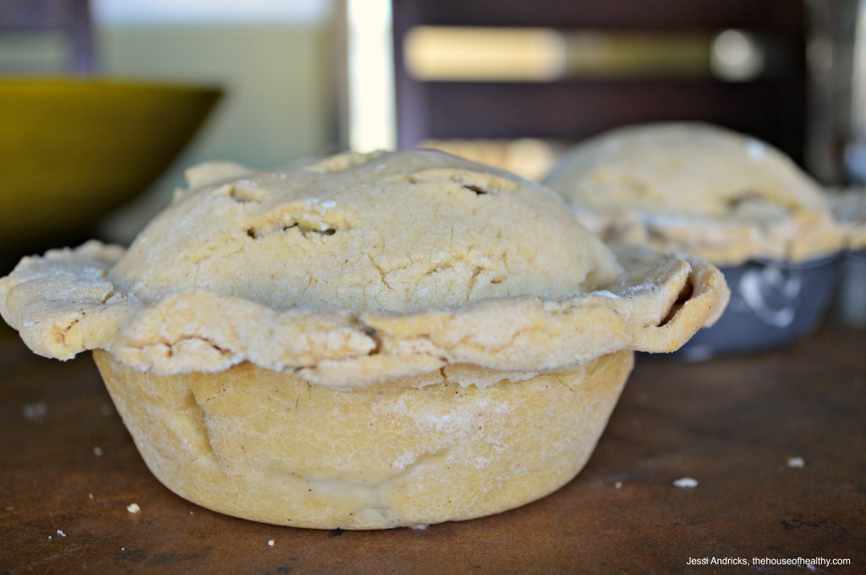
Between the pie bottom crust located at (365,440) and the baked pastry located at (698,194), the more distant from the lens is the baked pastry.
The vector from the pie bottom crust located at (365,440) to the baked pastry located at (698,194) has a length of 19 cm.
